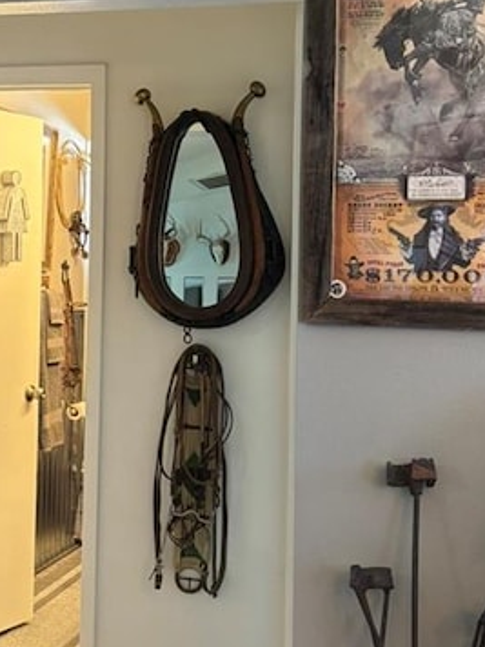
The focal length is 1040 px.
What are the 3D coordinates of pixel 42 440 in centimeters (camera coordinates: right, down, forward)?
(-91, 53, 473)

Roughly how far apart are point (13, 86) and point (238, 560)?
1729 millimetres

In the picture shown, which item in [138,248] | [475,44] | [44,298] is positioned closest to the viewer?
[475,44]

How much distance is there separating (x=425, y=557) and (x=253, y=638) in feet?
4.24

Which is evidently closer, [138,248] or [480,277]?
[480,277]

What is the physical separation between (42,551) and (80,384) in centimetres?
83

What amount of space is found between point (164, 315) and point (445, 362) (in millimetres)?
1254

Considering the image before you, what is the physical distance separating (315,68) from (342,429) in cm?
79

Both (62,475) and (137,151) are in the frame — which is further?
(62,475)

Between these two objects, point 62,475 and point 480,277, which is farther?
point 62,475

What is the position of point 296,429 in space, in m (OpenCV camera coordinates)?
(0.12, 0.23, 2.30)

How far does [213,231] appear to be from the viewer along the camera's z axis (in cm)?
324

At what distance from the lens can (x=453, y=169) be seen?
7.16 ft

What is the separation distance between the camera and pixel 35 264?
13.7ft

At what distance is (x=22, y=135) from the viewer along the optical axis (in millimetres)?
3993

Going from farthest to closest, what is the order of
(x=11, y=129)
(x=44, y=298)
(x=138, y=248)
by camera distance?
(x=44, y=298) → (x=11, y=129) → (x=138, y=248)

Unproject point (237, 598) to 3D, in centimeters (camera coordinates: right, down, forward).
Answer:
(-2, 88, 339)

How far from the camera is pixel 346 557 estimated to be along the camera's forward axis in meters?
2.30

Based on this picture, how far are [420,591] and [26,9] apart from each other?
1.60 meters

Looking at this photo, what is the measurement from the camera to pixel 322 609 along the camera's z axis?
7.58 ft

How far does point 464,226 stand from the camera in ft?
7.16

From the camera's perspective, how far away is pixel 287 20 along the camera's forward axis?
318cm

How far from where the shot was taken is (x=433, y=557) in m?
2.25
